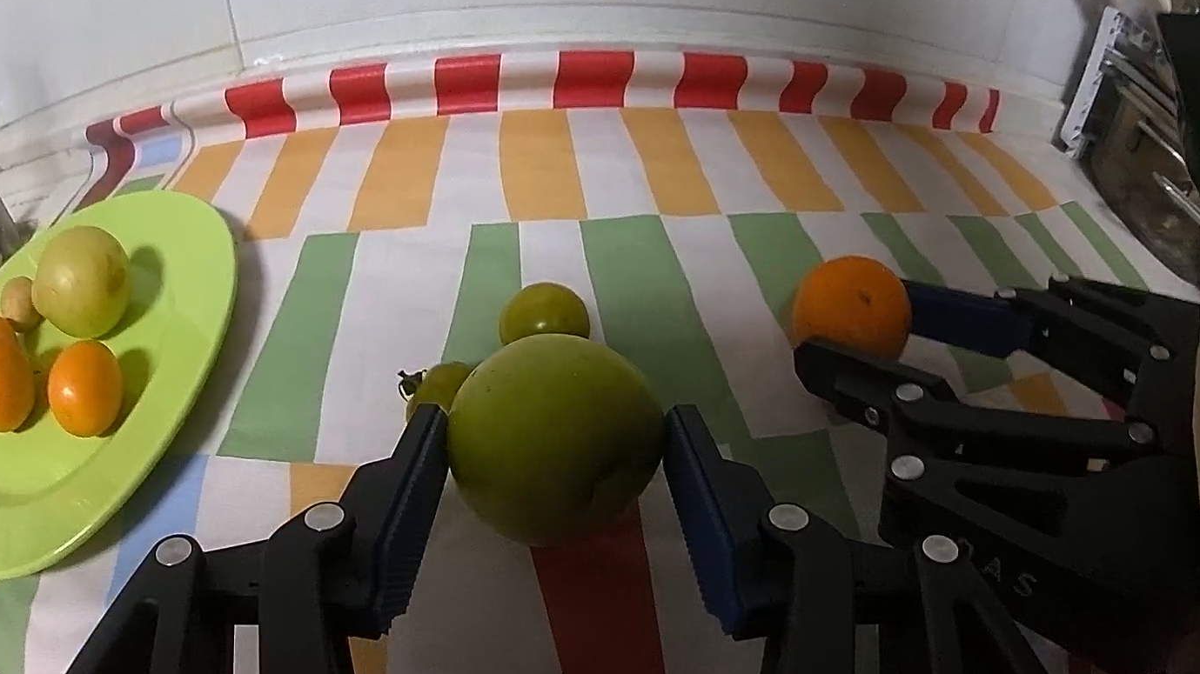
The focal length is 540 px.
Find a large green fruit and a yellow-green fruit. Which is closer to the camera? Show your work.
Large green fruit: pixel (553, 443), depth ≈ 9.7 cm
Yellow-green fruit: pixel (544, 306), depth ≈ 17.0 cm
Compare the depths: 9.7 < 17.0
Closer: large green fruit
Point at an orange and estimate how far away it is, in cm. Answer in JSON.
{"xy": [854, 303], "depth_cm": 14.4}
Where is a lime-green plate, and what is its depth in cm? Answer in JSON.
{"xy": [186, 267], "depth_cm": 19.8}
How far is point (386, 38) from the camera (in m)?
0.295
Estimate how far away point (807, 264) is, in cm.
21.8
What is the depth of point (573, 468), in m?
0.097
